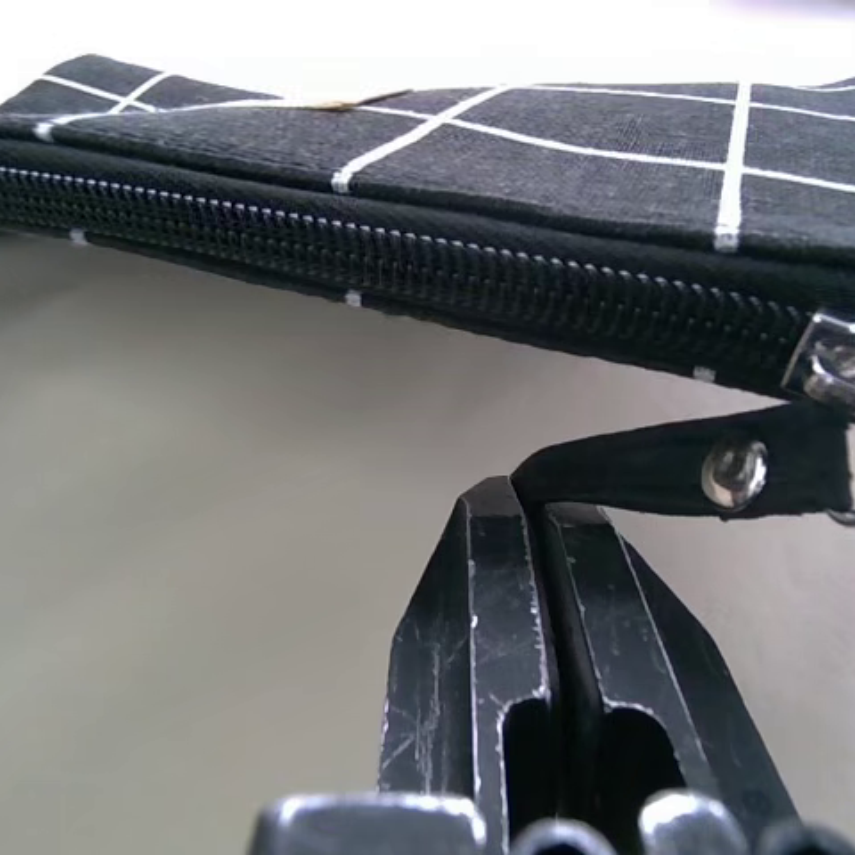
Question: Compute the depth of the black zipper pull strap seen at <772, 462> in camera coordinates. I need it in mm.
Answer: Approximately 69 millimeters.

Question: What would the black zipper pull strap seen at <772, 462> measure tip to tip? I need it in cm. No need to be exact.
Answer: around 4 centimeters

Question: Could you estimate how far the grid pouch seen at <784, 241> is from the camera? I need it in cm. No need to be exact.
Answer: Its depth is about 6 centimeters.

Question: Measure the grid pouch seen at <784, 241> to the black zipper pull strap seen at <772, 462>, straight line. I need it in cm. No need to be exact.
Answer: 2 centimeters or so.

